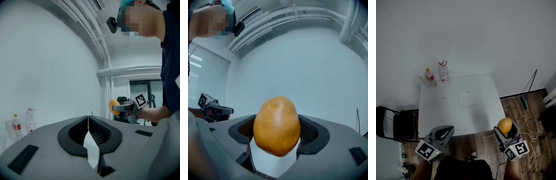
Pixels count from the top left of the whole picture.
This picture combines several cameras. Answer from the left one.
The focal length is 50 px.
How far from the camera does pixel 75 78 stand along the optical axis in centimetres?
96.4

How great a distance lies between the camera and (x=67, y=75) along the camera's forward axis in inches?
30.89

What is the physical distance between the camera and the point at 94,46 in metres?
1.852

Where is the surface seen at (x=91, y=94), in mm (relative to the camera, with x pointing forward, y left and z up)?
(1478, -45, -124)

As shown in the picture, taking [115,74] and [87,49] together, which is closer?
[87,49]

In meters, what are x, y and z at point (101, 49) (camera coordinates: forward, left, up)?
(1.579, -0.411, 1.415)

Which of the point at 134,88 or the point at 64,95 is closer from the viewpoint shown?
the point at 64,95

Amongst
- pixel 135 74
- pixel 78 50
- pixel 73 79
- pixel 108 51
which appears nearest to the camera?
pixel 73 79

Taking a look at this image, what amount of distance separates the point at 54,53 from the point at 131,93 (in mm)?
2684

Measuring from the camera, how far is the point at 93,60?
69.67 inches

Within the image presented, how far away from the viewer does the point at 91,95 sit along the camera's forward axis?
1.453 m

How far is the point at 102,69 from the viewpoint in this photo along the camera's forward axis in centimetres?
177.8

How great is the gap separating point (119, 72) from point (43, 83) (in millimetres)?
1982

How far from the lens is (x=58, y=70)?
2.150 ft

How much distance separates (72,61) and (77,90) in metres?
0.561

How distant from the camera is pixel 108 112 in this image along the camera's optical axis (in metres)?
1.787

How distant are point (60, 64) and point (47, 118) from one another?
0.738m

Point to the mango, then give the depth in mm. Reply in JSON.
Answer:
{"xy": [111, 105], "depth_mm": 311}
